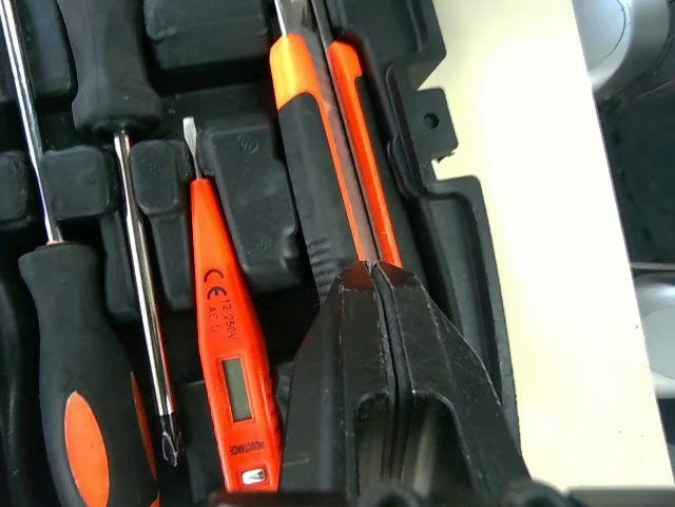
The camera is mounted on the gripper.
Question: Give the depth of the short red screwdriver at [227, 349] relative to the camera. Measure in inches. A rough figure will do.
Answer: 4in

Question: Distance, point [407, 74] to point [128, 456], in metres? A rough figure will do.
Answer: 0.12m

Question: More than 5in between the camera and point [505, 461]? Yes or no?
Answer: No

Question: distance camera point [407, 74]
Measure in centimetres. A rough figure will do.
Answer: 12cm

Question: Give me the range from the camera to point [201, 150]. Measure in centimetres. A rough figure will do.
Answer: 11cm

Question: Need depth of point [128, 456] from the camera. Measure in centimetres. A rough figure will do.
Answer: 10cm

